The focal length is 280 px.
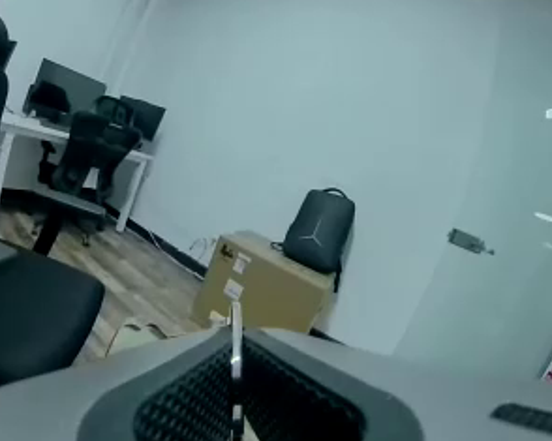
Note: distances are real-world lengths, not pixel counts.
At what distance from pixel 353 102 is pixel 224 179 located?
3.588 ft

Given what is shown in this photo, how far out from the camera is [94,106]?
147.0 cm

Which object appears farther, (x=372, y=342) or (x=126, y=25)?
(x=126, y=25)

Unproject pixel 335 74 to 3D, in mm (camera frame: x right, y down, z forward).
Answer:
(436, -1016, 1836)

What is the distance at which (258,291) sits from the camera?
60.58 inches

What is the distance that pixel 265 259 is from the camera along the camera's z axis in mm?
1525

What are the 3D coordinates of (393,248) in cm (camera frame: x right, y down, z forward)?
(74.6, 18.4, 177.9)

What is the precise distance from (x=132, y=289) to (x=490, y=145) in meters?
2.28

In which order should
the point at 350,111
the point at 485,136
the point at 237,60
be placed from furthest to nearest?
the point at 237,60 → the point at 350,111 → the point at 485,136

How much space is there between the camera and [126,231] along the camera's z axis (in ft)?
7.80

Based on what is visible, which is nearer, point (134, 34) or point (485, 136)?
point (485, 136)

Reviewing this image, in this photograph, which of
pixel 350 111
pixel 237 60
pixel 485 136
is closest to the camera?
pixel 485 136

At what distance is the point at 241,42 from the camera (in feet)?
6.70

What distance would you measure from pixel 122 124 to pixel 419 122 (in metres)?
1.93

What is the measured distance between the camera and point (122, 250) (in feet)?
6.59

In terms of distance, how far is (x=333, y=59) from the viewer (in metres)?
1.83

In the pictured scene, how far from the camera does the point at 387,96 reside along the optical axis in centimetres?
174.3

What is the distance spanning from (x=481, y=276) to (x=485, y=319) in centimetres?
24.9

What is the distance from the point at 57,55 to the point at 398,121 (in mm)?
2633

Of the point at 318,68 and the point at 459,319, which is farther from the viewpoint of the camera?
the point at 318,68

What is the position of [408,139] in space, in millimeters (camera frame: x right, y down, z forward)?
(857, -501, 1722)

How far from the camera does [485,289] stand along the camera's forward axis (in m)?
1.42

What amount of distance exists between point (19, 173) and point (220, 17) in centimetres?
222.0
